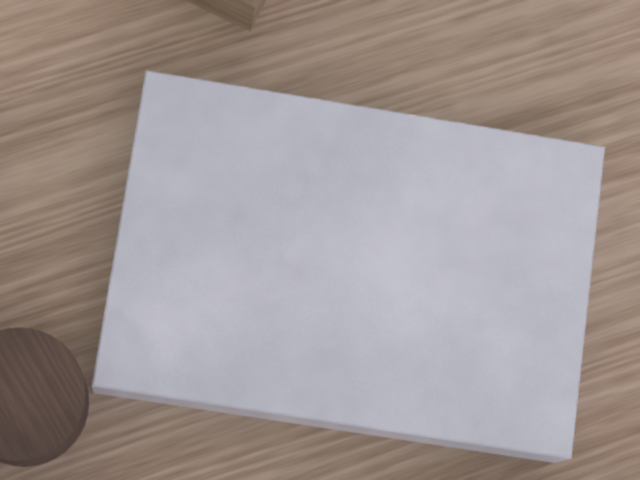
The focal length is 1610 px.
The distance from the box seen at column 351, row 269 to the point at column 457, row 79 is 11.6 cm.
As far as I can tell, the point at column 305, row 223 is 71.0 cm from the camera.
The image puts the point at column 457, row 79 at a depth of 76.2 cm.
The distance between the lens and the point at column 629, row 65 is 77.3 cm.
